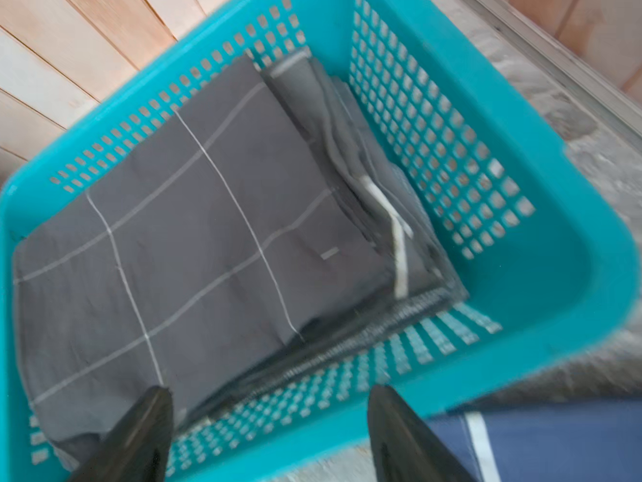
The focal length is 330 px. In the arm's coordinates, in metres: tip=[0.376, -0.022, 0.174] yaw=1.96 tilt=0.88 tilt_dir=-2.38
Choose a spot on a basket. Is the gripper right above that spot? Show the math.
Basket: pixel (555, 282)
Where the gripper would land: (347, 376)
Gap right in the picture ≈ 0.094 m
Gap up in the picture ≈ 0.039 m
Picture right, in the arm's axes = (cos(yaw), sin(yaw)) = (cos(1.96), sin(1.96)) = (-0.379, 0.925)
Picture up, in the arm's axes = (-sin(yaw), cos(yaw)) = (-0.925, -0.379)
Move = gap right · picture right + gap up · picture up = 0.094 · (-0.379, 0.925) + 0.039 · (-0.925, -0.379) = (-0.072, 0.072) m
Target = tip + move = (0.376, -0.022) + (-0.072, 0.072) = (0.304, 0.050) m
Distance to move = √((-0.072)² + 0.072²) = 0.102 m
Lined up (within 0.02 m)? 0.102 ≥ 0.02, so no
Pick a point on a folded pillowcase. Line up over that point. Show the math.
Folded pillowcase: pixel (178, 242)
Where the gripper would land: (347, 376)
Gap right in the picture ≈ -0.120 m
Gap up in the picture ≈ 0.079 m
Picture right, in the arm's axes = (cos(yaw), sin(yaw)) = (cos(1.96), sin(1.96)) = (-0.379, 0.925)
Picture up, in the arm's axes = (-sin(yaw), cos(yaw)) = (-0.925, -0.379)
Move = gap right · picture right + gap up · picture up = -0.120 · (-0.379, 0.925) + 0.079 · (-0.925, -0.379) = (-0.028, -0.141) m
Target = tip + move = (0.376, -0.022) + (-0.028, -0.141) = (0.348, -0.163) m
Distance to move = √((-0.028)² + (-0.141)²) = 0.144 m
Lined up to begin with (within 0.02 m)? 0.144 ≥ 0.02, so no
